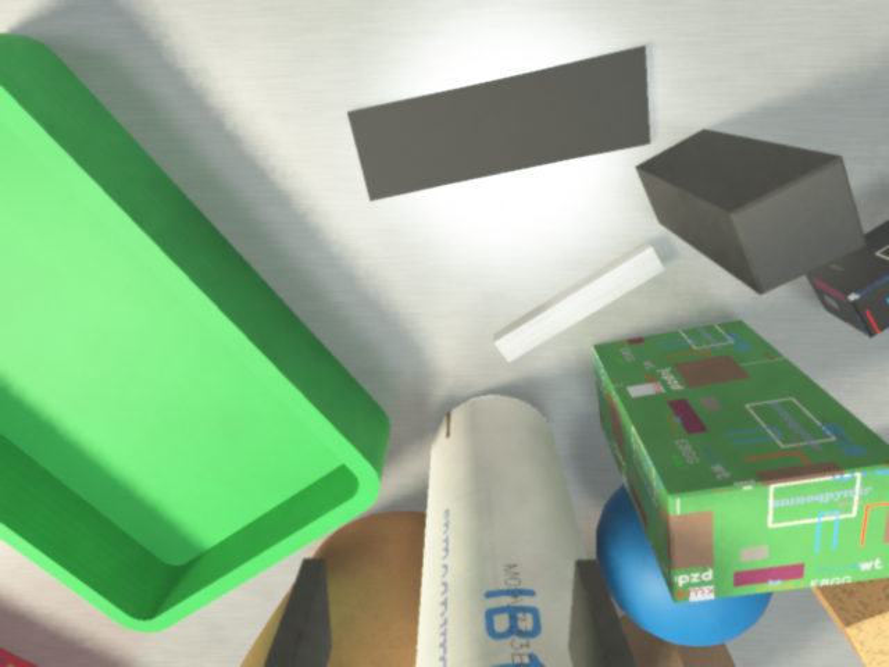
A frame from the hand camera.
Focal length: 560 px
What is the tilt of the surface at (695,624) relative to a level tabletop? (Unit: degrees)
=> 9
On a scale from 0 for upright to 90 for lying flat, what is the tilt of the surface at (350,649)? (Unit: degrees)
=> 7
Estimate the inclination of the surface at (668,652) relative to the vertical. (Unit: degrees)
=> 1
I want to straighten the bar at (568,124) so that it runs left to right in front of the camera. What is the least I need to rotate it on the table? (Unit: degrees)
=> 12
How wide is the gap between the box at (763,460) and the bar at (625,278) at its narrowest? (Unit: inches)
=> 0.6
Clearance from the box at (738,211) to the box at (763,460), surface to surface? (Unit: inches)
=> 1.8
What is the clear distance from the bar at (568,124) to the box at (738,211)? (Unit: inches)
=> 0.2
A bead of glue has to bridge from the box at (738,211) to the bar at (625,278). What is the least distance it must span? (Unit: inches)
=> 0.3
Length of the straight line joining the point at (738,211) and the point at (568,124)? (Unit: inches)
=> 3.1
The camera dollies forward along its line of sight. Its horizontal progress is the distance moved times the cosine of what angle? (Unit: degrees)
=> 65
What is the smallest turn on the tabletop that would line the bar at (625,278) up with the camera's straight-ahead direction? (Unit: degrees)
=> 52
